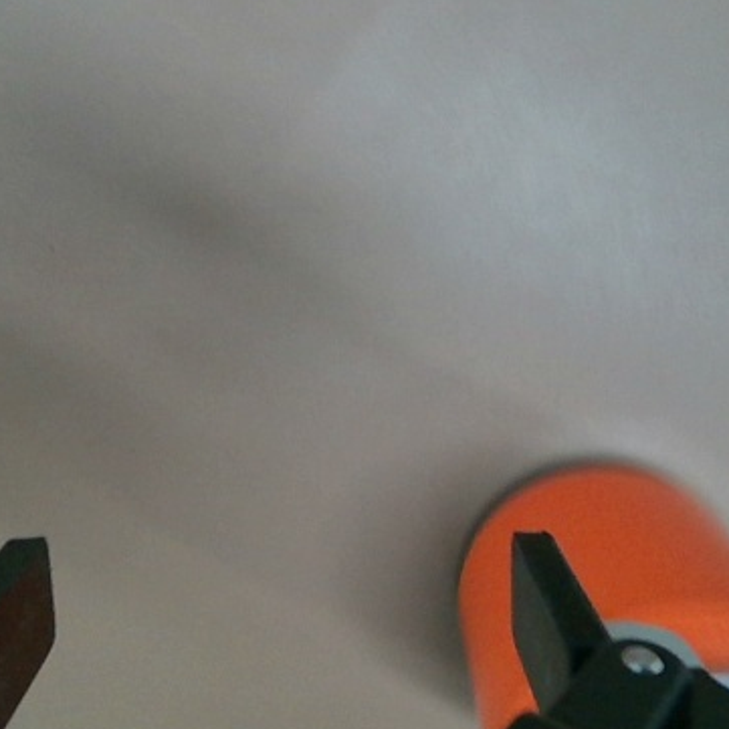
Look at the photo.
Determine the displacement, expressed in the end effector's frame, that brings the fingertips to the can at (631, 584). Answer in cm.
15.3 cm right, 11.6 cm down, 18.9 cm forward

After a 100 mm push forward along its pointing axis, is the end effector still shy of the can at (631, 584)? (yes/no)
yes

